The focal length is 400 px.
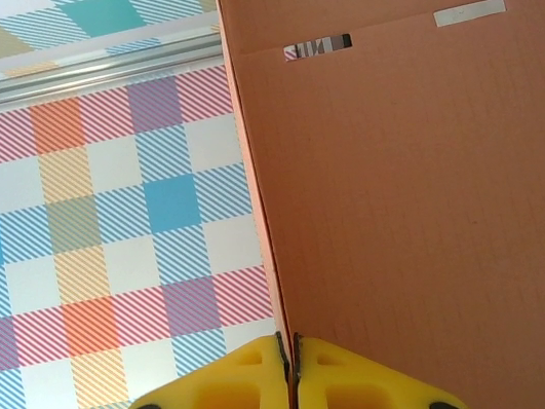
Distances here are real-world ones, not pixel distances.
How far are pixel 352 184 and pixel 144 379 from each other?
66.0 centimetres

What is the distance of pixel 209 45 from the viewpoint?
2.207 ft

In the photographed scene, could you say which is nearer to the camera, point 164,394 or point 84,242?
point 164,394

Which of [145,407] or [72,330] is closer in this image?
[145,407]

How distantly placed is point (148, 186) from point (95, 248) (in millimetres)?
135

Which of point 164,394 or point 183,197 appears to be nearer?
point 164,394

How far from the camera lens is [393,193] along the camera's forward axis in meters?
0.12

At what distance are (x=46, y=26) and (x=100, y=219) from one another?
299 mm

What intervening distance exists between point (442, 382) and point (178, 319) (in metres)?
0.60

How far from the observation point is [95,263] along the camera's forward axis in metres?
0.69

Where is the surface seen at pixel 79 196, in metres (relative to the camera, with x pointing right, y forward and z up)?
(-0.327, 0.695, 0.013)

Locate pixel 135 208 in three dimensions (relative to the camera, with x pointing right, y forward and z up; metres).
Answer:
(-0.229, 0.688, -0.006)

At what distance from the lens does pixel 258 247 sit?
671mm

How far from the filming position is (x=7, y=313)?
0.69m

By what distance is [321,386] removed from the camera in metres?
0.07

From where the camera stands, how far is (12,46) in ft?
1.96

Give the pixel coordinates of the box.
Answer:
[426,216]

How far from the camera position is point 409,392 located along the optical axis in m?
0.07
